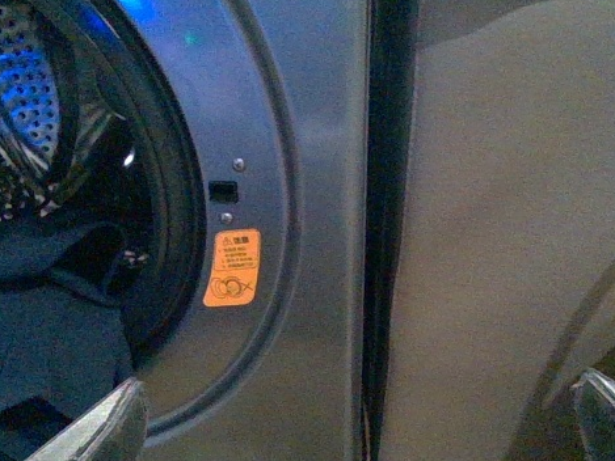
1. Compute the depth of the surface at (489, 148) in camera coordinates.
32.2 centimeters
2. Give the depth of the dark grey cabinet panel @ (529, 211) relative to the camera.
33.6 centimeters
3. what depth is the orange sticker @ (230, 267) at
35.5 centimeters
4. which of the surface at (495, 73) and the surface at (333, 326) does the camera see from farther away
the surface at (333, 326)
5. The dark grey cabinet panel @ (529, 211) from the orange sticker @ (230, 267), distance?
19.9 centimeters
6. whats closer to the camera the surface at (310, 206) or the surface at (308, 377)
the surface at (310, 206)
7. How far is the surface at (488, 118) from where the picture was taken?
31.4 centimeters
